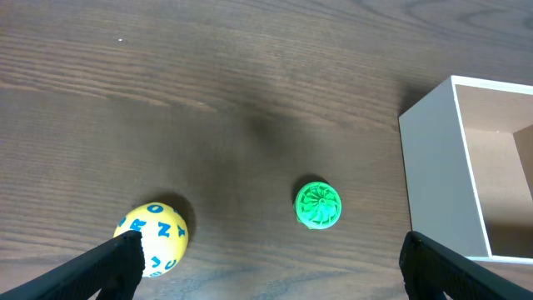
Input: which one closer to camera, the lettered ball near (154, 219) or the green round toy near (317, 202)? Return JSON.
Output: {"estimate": "lettered ball"}
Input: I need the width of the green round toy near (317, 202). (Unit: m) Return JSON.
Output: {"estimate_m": 0.052}
